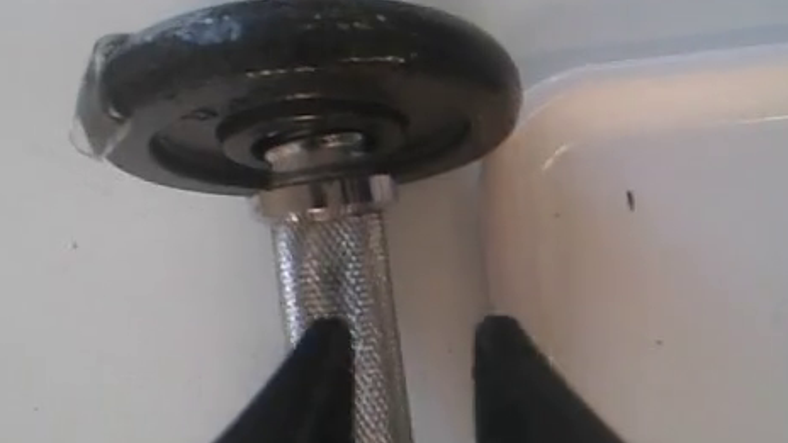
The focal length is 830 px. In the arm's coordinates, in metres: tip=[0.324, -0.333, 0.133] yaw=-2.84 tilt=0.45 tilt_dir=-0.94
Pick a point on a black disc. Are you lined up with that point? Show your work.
Black disc: at (185, 100)
Going straight down, the gripper lands at: (464, 302)
Error right in the picture ~ -0.042 m
Error up in the picture ~ 0.042 m
Picture right, in the arm's axes = (cos(yaw), sin(yaw)) = (cos(-2.84), sin(-2.84)) = (-0.955, -0.297)
Picture up, in the arm's axes = (-sin(yaw), cos(yaw)) = (0.297, -0.955)
Move = error right * picture right + error up * picture up = -0.042 * (-0.955, -0.297) + 0.042 * (0.297, -0.955) = (0.053, -0.028) m
Goal = tip + move = (0.324, -0.333) + (0.053, -0.028) = (0.377, -0.361) m
Distance to move = sqrt(0.053**2 + (-0.028)**2) = 0.060 m
Lined up (within 0.02 m)? 0.060 >= 0.02, so no
